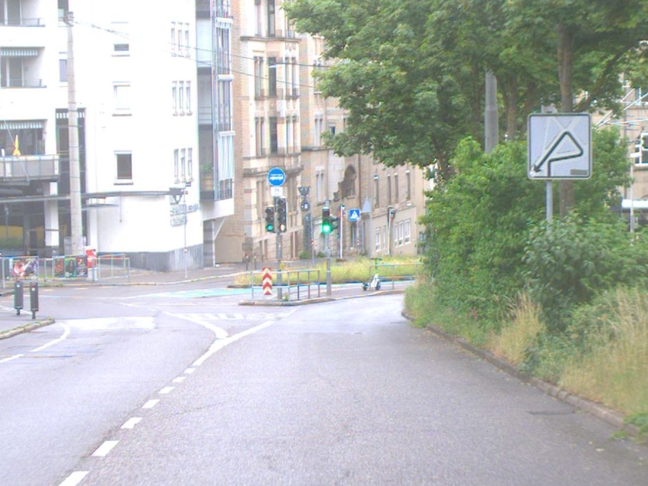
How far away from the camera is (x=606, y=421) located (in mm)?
22302

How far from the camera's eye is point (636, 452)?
18.8 meters

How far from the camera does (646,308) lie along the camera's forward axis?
27.5 metres

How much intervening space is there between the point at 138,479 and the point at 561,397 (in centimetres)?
1028

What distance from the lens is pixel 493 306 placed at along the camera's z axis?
44482 mm

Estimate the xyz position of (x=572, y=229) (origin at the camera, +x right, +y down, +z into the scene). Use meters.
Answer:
(3.22, -0.17, 32.30)

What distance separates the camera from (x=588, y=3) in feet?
103

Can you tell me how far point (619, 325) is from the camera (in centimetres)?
2723

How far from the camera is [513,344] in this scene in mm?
36864

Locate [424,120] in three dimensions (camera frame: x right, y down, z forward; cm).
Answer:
(260, -317, 6467)

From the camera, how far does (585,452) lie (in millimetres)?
18919

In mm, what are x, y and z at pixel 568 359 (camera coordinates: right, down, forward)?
(2777, 1315, 28188)

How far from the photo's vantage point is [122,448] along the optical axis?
19998 mm
